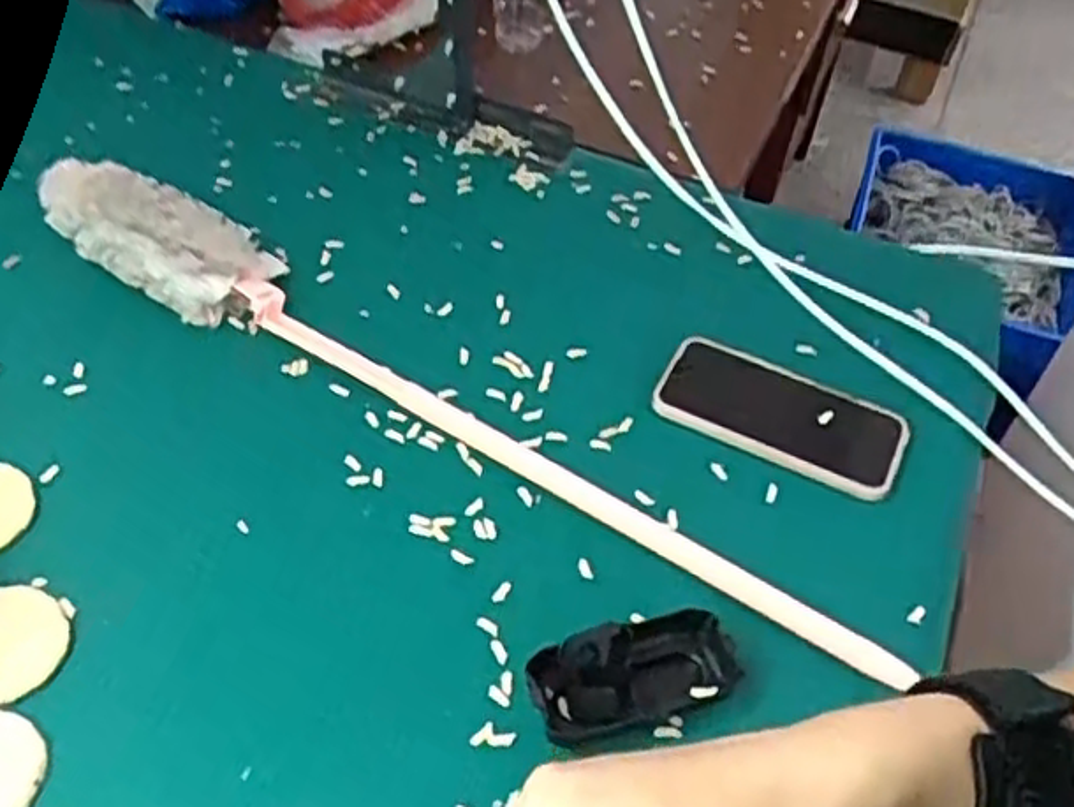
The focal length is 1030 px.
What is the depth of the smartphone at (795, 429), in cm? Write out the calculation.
Edge pixels: (664, 370), (900, 466)
Actual span parallel to the image plane ≈ 17.2 cm
Span in the image = √((900 − 664)² + (466 − 370)²) = 255 px
Distance from the camera = focal length × actual span / span in the image = 1030 × 17.2 / 255 = 69.5 cm
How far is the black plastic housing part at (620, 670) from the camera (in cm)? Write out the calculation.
Edge pixels: (533, 702), (732, 641)
Actual span parallel to the image plane ≈ 10.9 cm
Span in the image = √((732 − 533)² + (702 − 641)²) = 208 px
Distance from the camera = focal length × actual span / span in the image = 1030 × 10.9 / 208 = 54.0 cm
